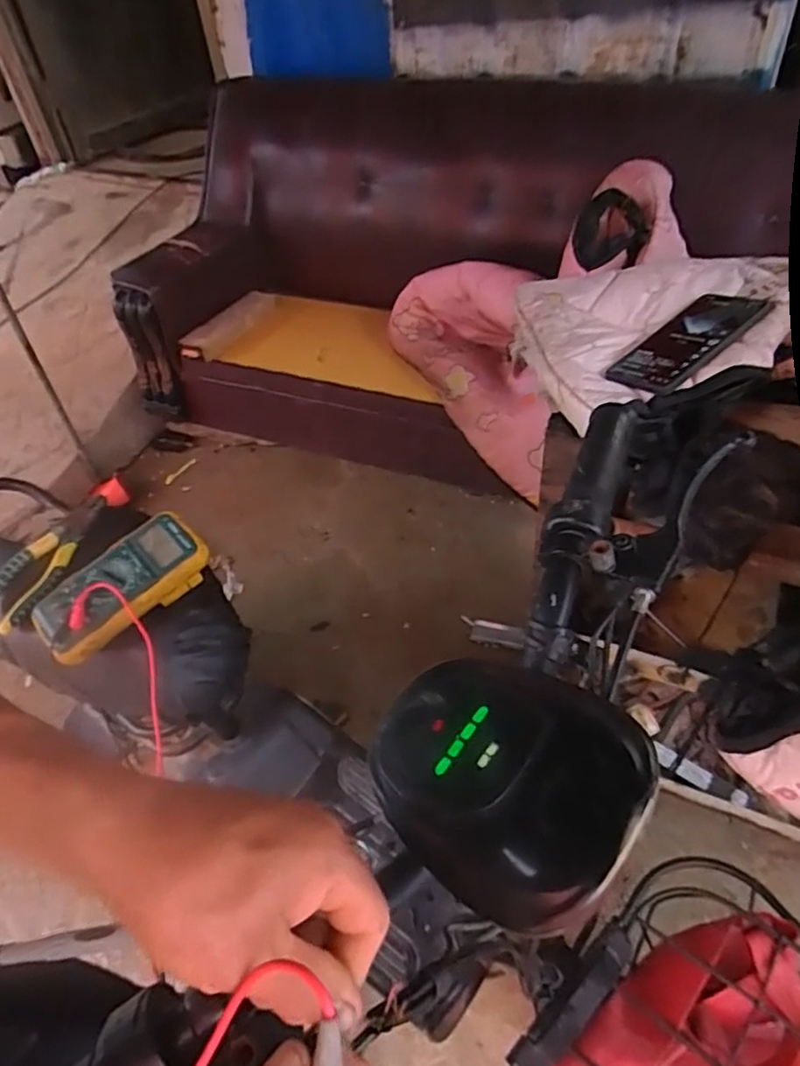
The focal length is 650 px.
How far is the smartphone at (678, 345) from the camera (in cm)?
65.3
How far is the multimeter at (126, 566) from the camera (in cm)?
72.1
